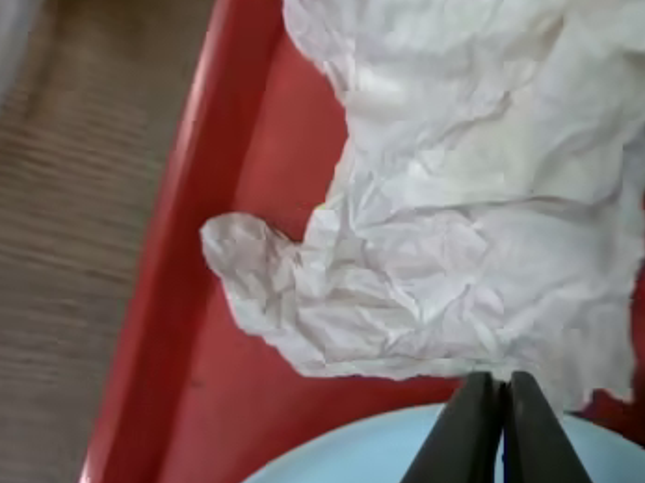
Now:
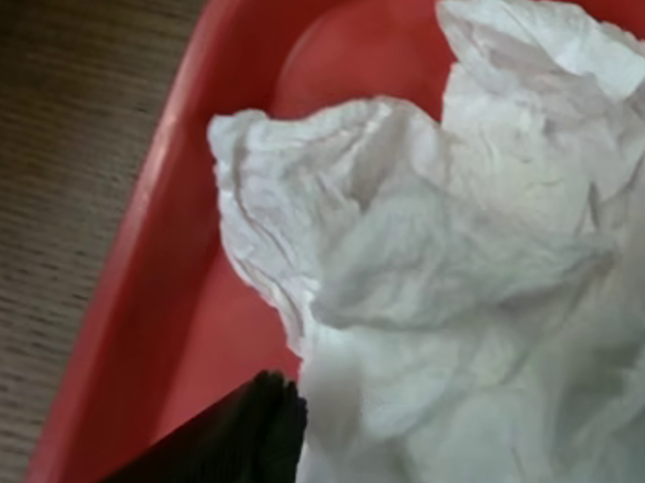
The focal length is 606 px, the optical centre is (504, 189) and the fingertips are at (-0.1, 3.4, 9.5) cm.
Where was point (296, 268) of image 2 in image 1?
[340, 33]
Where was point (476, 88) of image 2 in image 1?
out of view
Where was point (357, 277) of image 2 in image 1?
[387, 11]
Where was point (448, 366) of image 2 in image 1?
[451, 103]
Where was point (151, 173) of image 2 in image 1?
out of view
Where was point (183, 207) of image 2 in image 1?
[255, 0]
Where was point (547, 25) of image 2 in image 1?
out of view
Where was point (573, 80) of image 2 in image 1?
out of view
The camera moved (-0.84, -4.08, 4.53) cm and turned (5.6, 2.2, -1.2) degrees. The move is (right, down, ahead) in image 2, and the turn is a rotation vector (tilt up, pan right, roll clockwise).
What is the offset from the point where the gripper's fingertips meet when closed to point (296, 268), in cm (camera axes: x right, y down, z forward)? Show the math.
In image 1: (340, 33)
Lens distortion: small
Corrected for the turn = (340, 33) rotated by (-5.6, -2.2, 1.2) degrees = (321, 90)
Shift in y = 90 - 268 = -178 px
Pixels from centre = 90 - 189 = -99 px
Depth = (focal length * move down - pixels from centre * move ahead) / shift = (606 * (-4.08) - (-99) * 4.53) / (-178) = (-2472.48 - (-448.47)) / (-178) = -2024.01 / (-178) = 11.4 cm
Right of the camera = (x - centre x) * depth / focal length = (296 - 504) * 11.4 / 606 = -3.9 cm
Down from the camera = (y - centre y) * depth / focal length = (268 - 189) * 11.4 / 606 = 1.5 cm
From the fingertips = (right, down, depth) - fingertips = (-3.9, 1.5, 11.4) - (-0.1, 3.4, 9.5) = (-3.8, -1.9, 1.9) cm
Between the fingers? no
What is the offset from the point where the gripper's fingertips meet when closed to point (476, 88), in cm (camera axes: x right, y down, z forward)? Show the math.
In image 1: out of view, so can't triangulate
Depth ≈ 12.0 cm
Right of the camera = (x - centre x) * depth / focal length = (476 - 504) * 12.0 / 606 = -0.6 cm
Down from the camera = (y - centre y) * depth / focal length = (88 - 189) * 12.0 / 606 = -2.0 cm
From the fingertips = (right, down, depth) - fingertips = (-0.6, -2.0, 12.0) - (-0.1, 3.4, 9.5) = (-0.5, -5.4, 2.5) cm
Between the fingers? no
